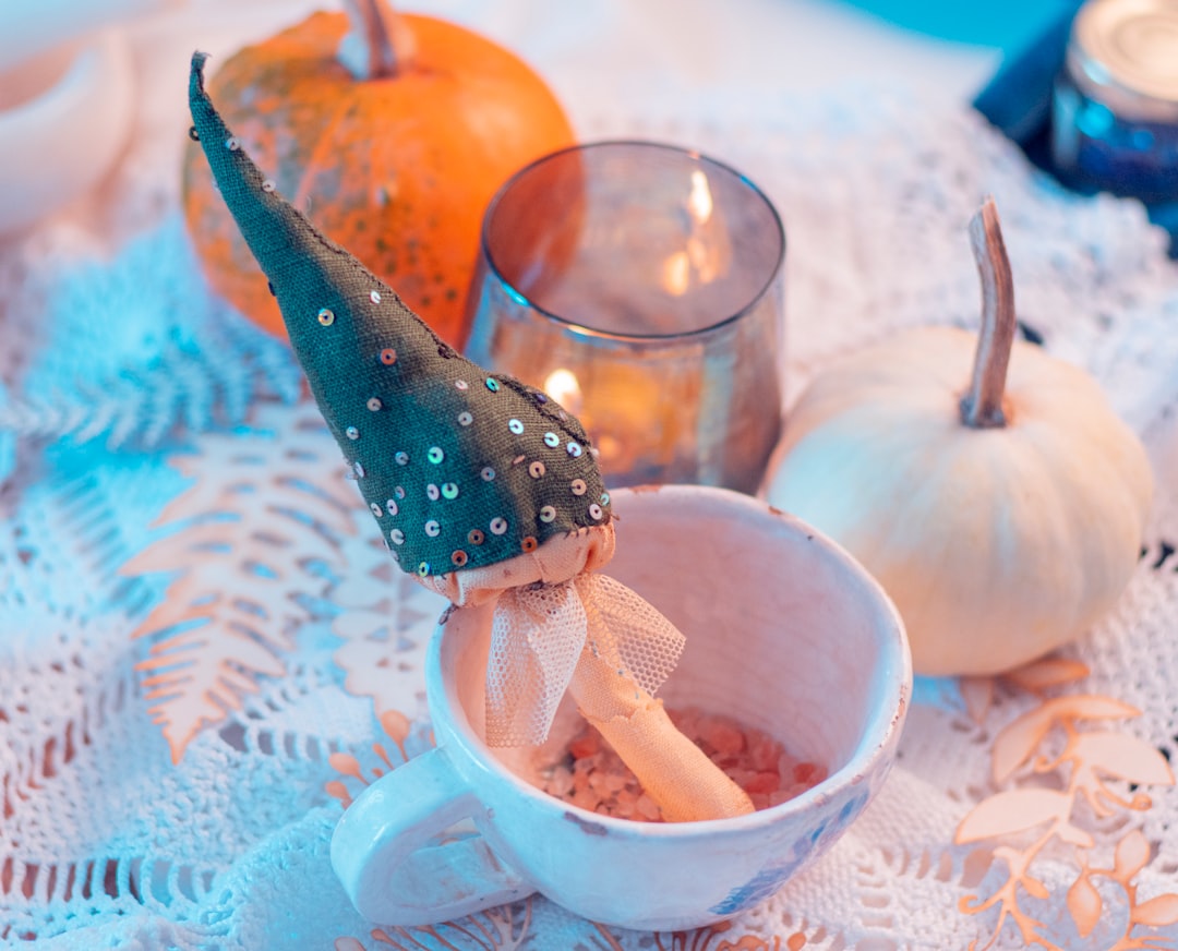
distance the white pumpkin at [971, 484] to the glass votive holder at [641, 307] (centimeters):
10
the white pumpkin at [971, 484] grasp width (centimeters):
8
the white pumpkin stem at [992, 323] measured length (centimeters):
5
